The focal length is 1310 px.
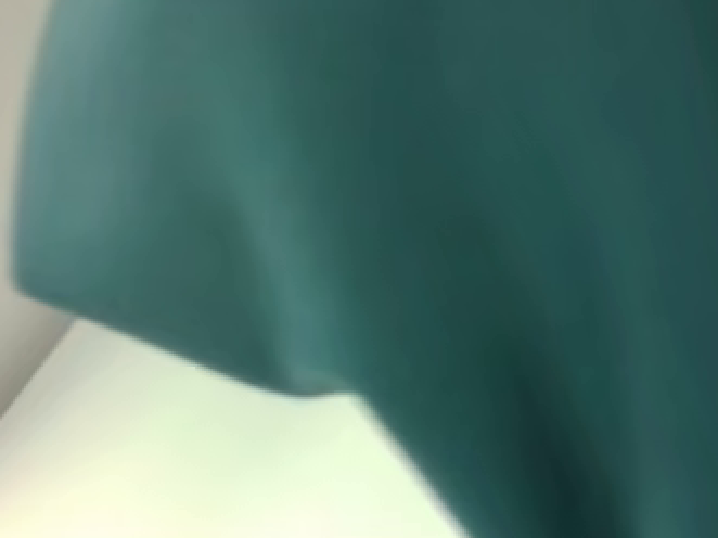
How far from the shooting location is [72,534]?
0.540 metres

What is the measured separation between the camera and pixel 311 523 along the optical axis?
0.426 metres

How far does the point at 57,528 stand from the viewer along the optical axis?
0.554 meters

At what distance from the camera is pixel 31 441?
624 mm

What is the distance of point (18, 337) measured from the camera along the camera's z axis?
0.664 metres

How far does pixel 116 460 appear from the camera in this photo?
1.809 feet

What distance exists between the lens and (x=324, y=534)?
0.417 metres

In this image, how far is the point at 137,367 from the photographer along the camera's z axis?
58.8cm
